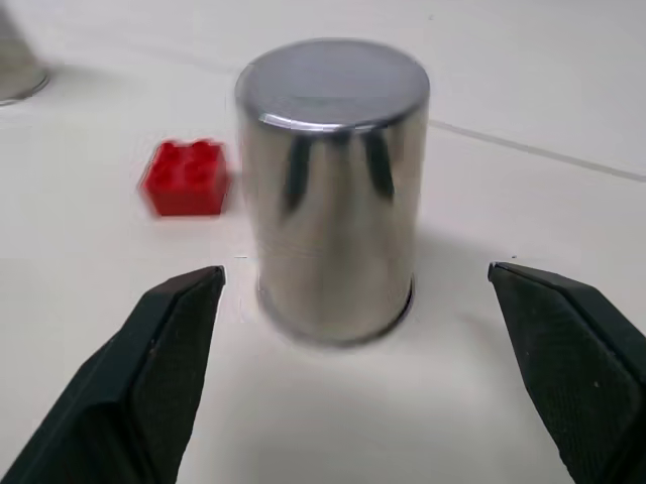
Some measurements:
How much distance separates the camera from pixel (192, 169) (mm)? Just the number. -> 184
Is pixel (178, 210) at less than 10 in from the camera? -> yes
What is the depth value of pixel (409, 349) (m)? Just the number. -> 0.142
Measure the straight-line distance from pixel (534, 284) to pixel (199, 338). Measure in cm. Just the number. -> 7.1
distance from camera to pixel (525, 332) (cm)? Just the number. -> 8.7
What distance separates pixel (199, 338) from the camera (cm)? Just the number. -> 8.4
